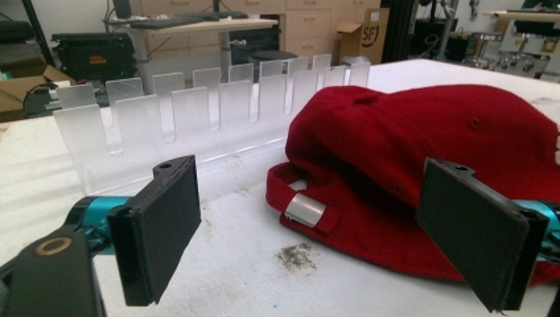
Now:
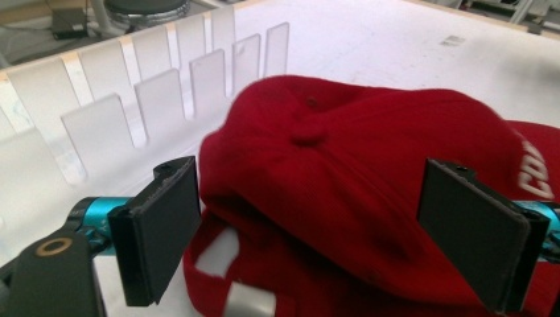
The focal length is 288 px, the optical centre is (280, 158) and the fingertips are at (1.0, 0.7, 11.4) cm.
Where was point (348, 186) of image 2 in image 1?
[386, 123]
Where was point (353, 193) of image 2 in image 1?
[388, 126]
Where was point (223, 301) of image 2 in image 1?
[289, 201]
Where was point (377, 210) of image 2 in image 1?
[405, 137]
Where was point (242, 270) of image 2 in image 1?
[305, 194]
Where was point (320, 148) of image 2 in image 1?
[371, 105]
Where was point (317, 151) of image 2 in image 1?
[368, 106]
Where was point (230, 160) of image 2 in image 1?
[311, 110]
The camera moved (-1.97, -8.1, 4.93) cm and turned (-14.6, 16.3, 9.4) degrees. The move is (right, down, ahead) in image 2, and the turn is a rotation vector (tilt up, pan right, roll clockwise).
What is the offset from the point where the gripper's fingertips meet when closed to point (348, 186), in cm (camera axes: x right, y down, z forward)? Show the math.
Same point in image 1: (386, 123)
Lens distortion: small
With the camera's turn undone = (386, 123) rotated by (14.6, -16.3, -9.4) degrees = (291, 38)
Shift in y = 38 - 186 = -148 px
Pixels from centre = 38 - 158 = -120 px
Depth = (focal length * move down - pixels from centre * move ahead) / shift = (288 * (-8.1) - (-120) * 4.93) / (-148) = (-2332.8 - (-591.6)) / (-148) = -1741.2 / (-148) = 11.8 cm
Right of the camera = (x - centre x) * depth / focal length = (348 - 280) * 11.8 / 288 = 2.8 cm
Down from the camera = (y - centre y) * depth / focal length = (186 - 158) * 11.8 / 288 = 1.1 cm
From the fingertips = (right, down, depth) - fingertips = (2.8, 1.1, 11.8) - (1.0, 0.7, 11.4) = (1.8, 0.4, 0.4) cm
Between the fingers? yes
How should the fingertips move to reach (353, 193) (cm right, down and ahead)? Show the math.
Same point in image 1: (388, 126)
Lens distortion: small
With the camera's turn undone = (388, 126) rotated by (14.6, -16.3, -9.4) degrees = (293, 41)
Shift in y = 41 - 193 = -152 px
Pixels from centre = 41 - 158 = -117 px
Depth = (focal length * move down - pixels from centre * move ahead) / shift = (288 * (-8.1) - (-117) * 4.93) / (-152) = (-2332.8 - (-576.81)) / (-152) = -1755.99 / (-152) = 11.6 cm
Right of the camera = (x - centre x) * depth / focal length = (353 - 280) * 11.6 / 288 = 2.9 cm
Down from the camera = (y - centre y) * depth / focal length = (193 - 158) * 11.6 / 288 = 1.4 cm
From the fingertips = (right, down, depth) - fingertips = (2.9, 1.4, 11.6) - (1.0, 0.7, 11.4) = (1.9, 0.7, 0.2) cm
Between the fingers? yes
